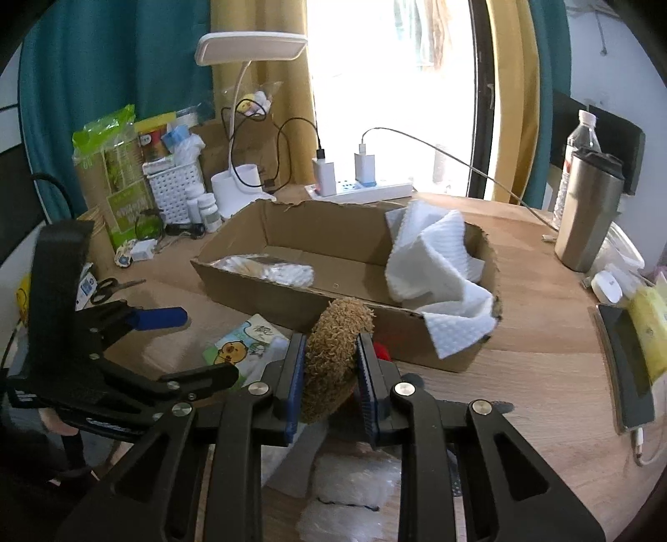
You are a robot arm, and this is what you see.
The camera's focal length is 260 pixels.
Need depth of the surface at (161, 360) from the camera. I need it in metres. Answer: 0.204 metres
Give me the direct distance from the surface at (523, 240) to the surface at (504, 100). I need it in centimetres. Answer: 69.0 centimetres
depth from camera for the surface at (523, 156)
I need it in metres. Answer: 0.693 metres
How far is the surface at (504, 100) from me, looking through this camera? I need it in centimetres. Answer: 58.1 centimetres
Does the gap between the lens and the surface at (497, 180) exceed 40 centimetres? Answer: yes
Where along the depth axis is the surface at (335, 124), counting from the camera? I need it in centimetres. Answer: 175.1 centimetres
